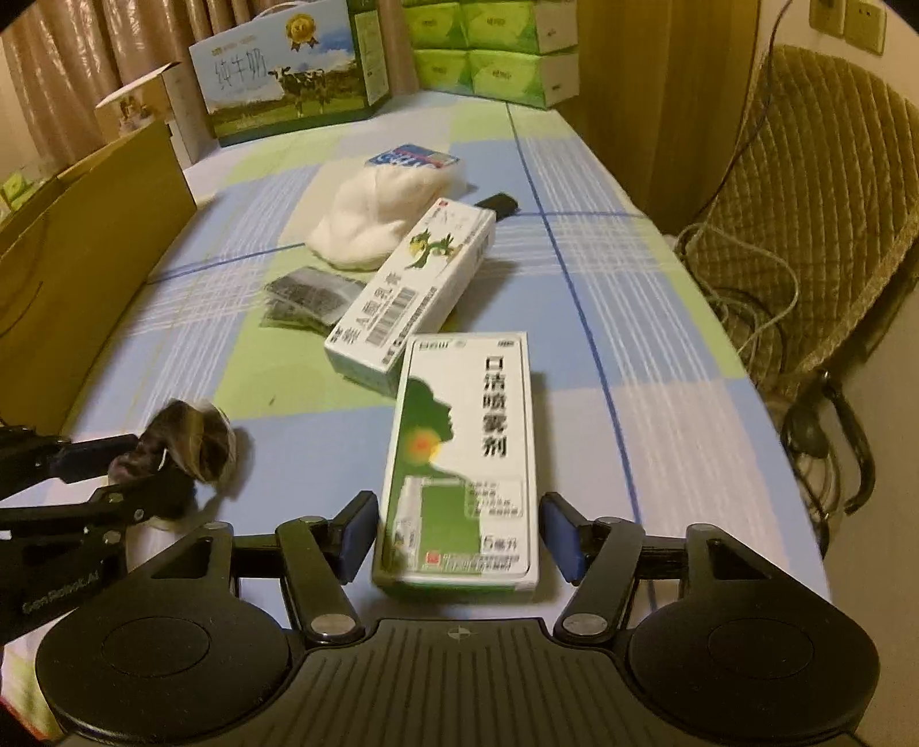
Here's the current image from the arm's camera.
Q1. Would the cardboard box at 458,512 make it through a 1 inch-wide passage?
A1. no

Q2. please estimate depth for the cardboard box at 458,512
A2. 5.3 inches

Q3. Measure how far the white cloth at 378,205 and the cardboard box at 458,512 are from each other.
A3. 8.8 inches

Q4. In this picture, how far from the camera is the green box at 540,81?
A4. 17.5 inches

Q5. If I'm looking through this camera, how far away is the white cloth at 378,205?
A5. 10.7 inches

